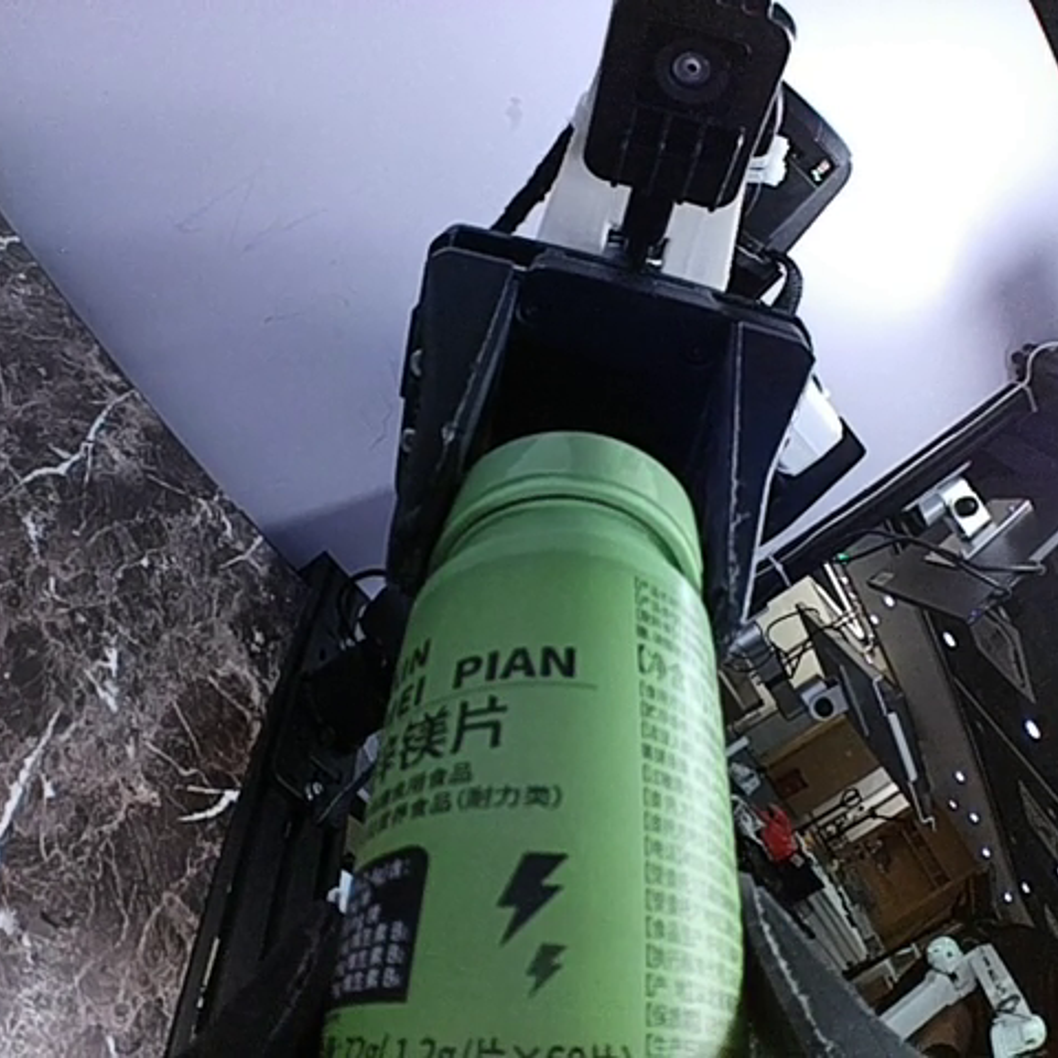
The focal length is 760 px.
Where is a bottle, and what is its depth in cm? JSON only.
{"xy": [547, 904], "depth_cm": 6.5}
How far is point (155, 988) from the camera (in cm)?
27.2
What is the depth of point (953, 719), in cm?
541.3
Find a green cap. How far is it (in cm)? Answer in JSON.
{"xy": [591, 468], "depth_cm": 11.7}
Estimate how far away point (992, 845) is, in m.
4.66
